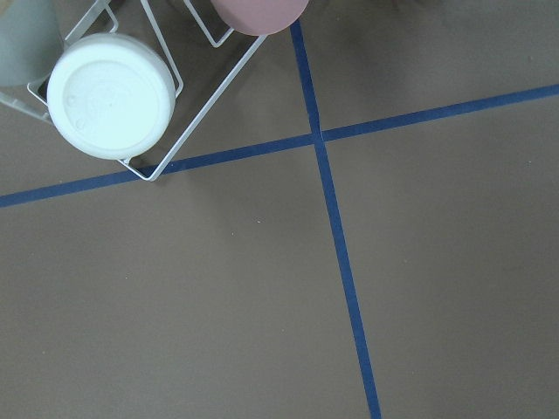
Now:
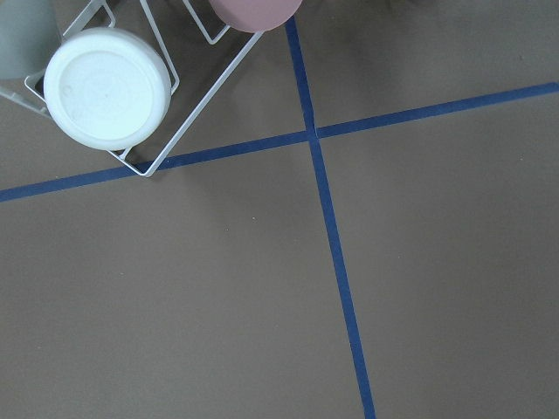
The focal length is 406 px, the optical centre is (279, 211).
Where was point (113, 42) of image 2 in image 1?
[117, 51]
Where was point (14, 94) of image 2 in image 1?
[15, 101]
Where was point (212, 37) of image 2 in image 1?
[216, 40]
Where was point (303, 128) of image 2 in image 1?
[308, 131]
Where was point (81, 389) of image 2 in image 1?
[87, 394]
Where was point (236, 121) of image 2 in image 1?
[240, 125]
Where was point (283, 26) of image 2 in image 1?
[288, 29]
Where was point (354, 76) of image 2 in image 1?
[359, 78]
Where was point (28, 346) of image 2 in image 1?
[33, 352]
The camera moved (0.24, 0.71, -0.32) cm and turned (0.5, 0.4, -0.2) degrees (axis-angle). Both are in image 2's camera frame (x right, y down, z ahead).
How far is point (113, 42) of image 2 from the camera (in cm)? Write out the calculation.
In image 1: (117, 51)
Lens distortion: small
With the camera's turn undone = (117, 51) rotated by (-0.5, -0.4, 0.2) degrees = (115, 54)
Parallax in y = 54 - 42 = 12 px
Pixels from centre = 54 - 211 = -157 px
Depth = (focal length * move down - pixels from centre * move ahead) / parallax = (406 * 0.71 - (-157) * (-0.32)) / 12 = (288.26 - 50.24) / 12 = 238.02 / 12 = 19.8 cm
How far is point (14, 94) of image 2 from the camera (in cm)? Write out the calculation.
In image 1: (15, 101)
Lens distortion: small
With the camera's turn undone = (15, 101) rotated by (-0.5, -0.4, 0.2) degrees = (12, 103)
Parallax in y = 103 - 94 = 9 px, too small to triangulate
Estimated depth: about 24.8 cm
